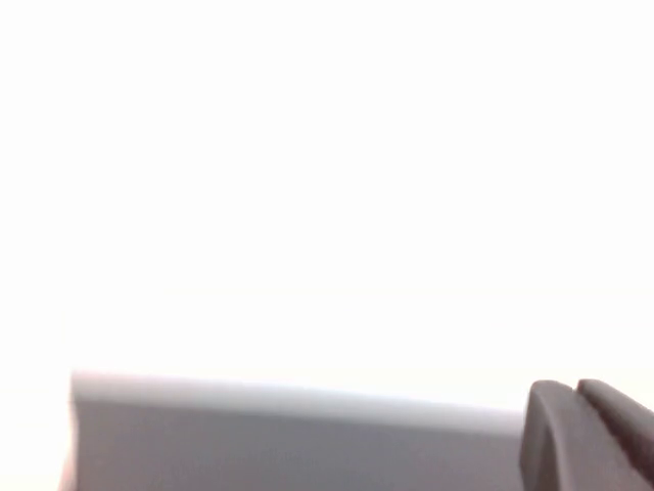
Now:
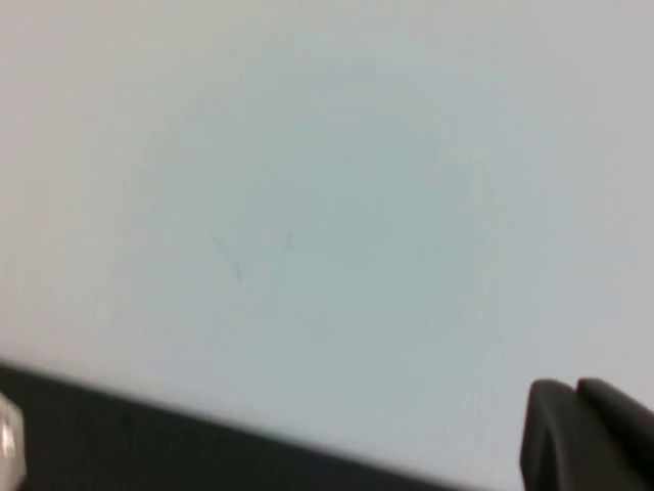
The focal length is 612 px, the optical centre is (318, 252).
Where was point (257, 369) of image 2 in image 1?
[324, 301]
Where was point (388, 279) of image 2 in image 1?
[444, 154]
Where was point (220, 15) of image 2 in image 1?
out of view
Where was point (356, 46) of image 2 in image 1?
out of view
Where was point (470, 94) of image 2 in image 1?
out of view
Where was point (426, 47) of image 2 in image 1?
out of view
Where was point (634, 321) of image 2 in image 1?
out of view
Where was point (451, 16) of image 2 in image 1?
out of view
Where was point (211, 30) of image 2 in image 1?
out of view
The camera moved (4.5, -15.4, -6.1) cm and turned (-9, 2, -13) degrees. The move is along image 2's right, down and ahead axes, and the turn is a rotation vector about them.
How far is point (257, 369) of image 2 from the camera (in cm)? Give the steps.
Match in image 1: (324, 301)
Lens distortion: small
Corrected for the turn = (324, 301) rotated by (9, -2, 13) degrees = (302, 203)
Parallax in y = 203 - 369 = -166 px
Pixels from centre = 203 - 252 = -49 px
Depth = (focal length × move down - pixels from centre × move ahead) / parallax = (612 × (-15.4) - (-49) × (-6.1)) / (-166) = (-9424.8 - 298.9) / (-166) = -9723.7 / (-166) = 58.6 cm
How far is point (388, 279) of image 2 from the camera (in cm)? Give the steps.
Match in image 1: (444, 154)
Lens distortion: small
Corrected for the turn = (444, 154) rotated by (9, -2, 13) degrees = (456, 84)
Parallax in y = 84 - 279 = -195 px
Pixels from centre = 84 - 252 = -168 px
Depth = (focal length × move down - pixels from centre × move ahead) / parallax = (612 × (-15.4) - (-168) × (-6.1)) / (-195) = (-9424.8 - 1024.8) / (-195) = -10449.6 / (-195) = 53.6 cm
